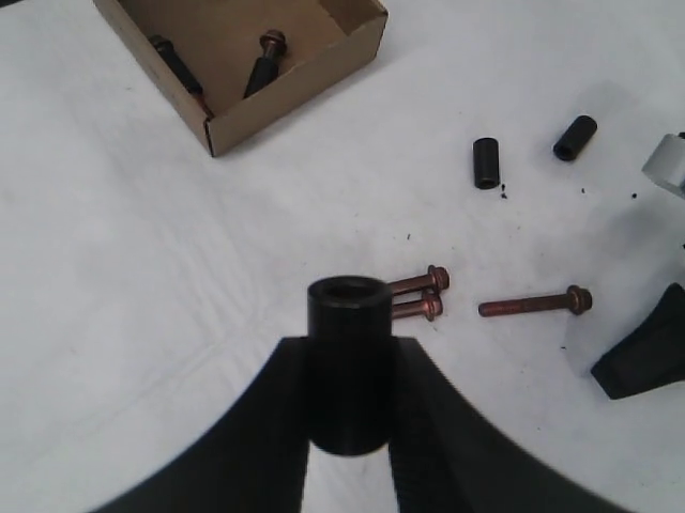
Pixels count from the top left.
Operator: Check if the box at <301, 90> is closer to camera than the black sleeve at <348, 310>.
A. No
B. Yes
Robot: A.
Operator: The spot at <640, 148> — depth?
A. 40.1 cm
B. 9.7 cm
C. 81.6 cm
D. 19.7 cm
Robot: A.
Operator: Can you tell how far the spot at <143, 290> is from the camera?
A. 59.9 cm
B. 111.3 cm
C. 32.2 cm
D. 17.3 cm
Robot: C.
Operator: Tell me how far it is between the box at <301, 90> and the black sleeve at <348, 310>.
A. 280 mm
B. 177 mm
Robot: A.
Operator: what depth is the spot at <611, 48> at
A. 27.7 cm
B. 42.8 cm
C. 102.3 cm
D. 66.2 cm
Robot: B.
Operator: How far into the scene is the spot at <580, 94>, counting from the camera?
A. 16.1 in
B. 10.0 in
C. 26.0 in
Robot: A.
